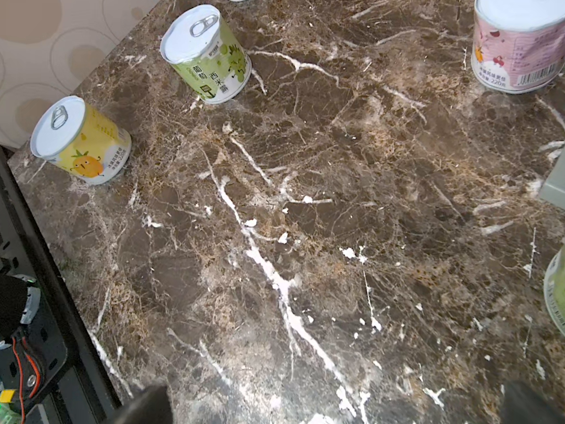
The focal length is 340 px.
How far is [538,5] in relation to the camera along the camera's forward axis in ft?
0.696

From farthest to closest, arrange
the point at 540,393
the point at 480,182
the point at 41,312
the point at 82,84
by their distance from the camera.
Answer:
1. the point at 82,84
2. the point at 41,312
3. the point at 480,182
4. the point at 540,393

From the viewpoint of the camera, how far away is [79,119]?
404 mm

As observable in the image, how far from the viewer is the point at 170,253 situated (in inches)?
14.14

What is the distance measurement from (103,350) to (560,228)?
0.399 m

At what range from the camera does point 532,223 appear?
0.220 meters

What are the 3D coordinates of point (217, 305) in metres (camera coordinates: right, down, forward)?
(-0.053, 0.076, 0.313)

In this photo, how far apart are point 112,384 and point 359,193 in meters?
0.273

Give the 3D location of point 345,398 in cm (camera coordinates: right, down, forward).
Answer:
(4.6, 12.3, 23.8)

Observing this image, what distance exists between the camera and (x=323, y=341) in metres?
0.259

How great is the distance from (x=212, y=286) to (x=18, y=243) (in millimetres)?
276

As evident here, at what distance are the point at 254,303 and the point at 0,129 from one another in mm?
536

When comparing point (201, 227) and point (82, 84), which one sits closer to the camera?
point (201, 227)

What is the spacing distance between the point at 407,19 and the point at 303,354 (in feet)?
1.052

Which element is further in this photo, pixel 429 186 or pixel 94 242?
pixel 94 242

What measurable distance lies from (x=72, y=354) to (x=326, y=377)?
249mm

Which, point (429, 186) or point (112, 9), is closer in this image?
point (429, 186)

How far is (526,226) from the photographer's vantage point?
0.726 ft

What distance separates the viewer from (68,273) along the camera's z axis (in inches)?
16.30

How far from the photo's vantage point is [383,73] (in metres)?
0.326

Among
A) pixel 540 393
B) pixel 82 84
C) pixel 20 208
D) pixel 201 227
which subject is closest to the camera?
pixel 540 393

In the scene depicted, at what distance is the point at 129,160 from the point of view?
0.444m

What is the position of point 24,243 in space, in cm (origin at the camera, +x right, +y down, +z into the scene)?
(-29.4, 3.4, 45.2)
